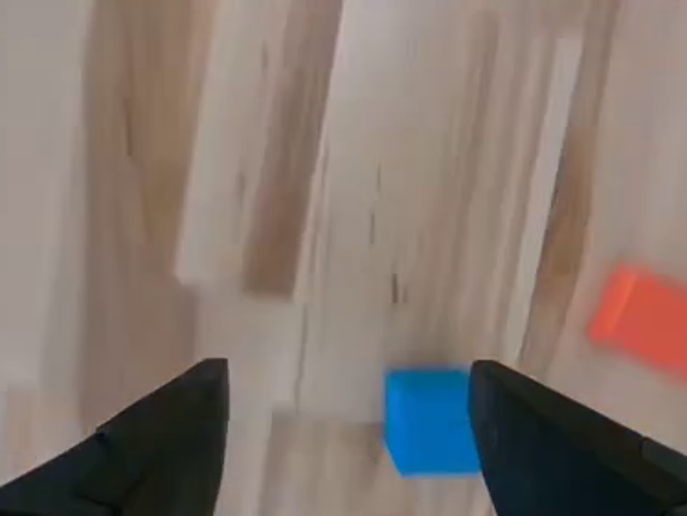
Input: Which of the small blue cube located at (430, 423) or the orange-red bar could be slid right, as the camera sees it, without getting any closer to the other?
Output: The orange-red bar
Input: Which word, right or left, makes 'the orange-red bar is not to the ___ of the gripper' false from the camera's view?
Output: Right
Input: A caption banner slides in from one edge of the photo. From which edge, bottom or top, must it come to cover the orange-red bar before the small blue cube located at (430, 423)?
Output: Top
